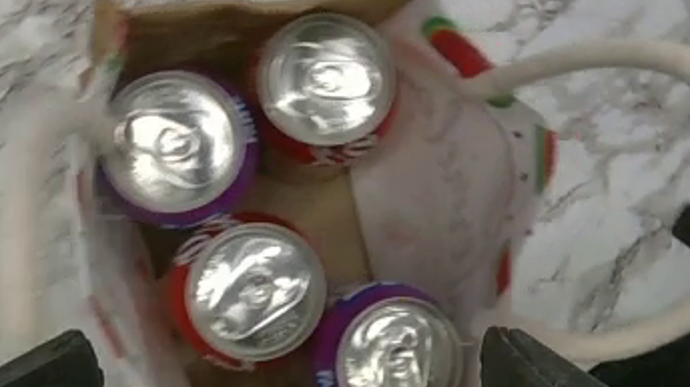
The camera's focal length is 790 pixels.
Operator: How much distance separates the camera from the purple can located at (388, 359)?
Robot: 0.321 metres.
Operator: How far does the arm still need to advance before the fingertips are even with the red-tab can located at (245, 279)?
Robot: 0.107 metres.
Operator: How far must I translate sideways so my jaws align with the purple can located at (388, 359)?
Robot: Right: 0.033 metres.
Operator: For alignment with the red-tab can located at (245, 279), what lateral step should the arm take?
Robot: Left: 0.023 metres.
